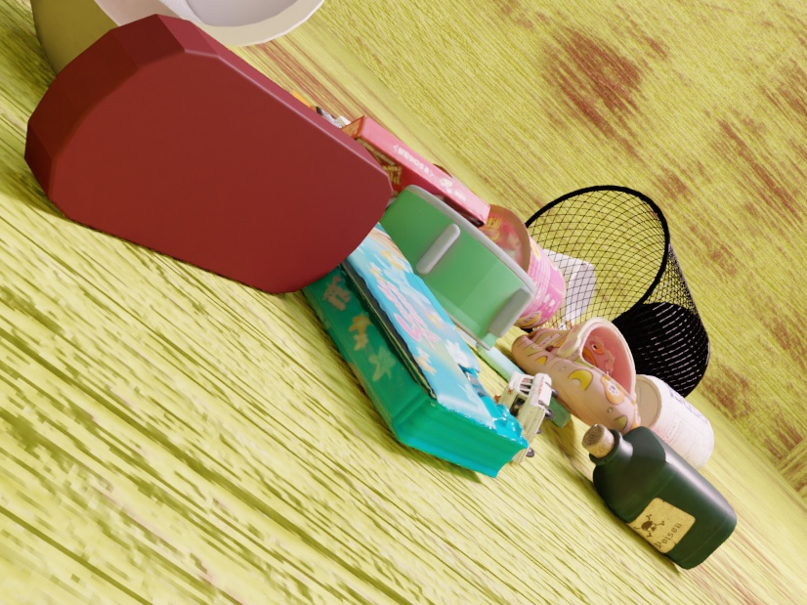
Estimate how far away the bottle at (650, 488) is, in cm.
66.1
